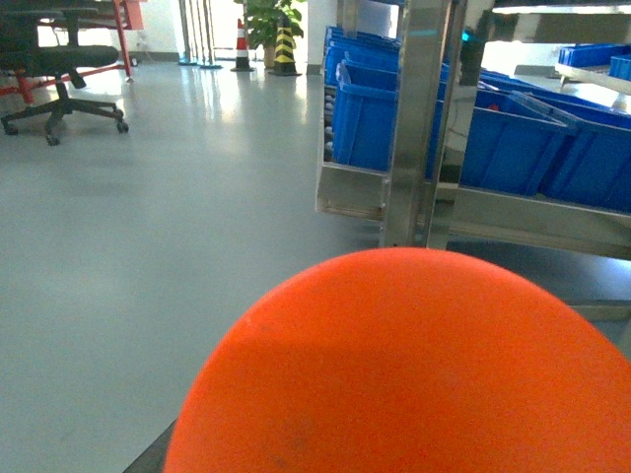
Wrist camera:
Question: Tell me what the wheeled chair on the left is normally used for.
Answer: Sitting at a desk

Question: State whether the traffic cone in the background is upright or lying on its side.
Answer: Upright

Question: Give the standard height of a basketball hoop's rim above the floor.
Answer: 10 feet (about 3.05 m)

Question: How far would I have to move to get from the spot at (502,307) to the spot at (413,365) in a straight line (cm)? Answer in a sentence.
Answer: Going straight from the spot at (502,307) to the spot at (413,365) covers 2.2 cm.

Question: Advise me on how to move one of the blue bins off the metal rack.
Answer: Grip it firmly by opposite sides and keep it level so nothing inside spills.

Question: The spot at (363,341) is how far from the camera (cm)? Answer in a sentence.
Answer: The z-distance from the camera to the spot at (363,341) is 7.2 cm.

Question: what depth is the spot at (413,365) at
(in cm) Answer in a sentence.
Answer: The spot at (413,365) sits 6.9 cm from the camera.

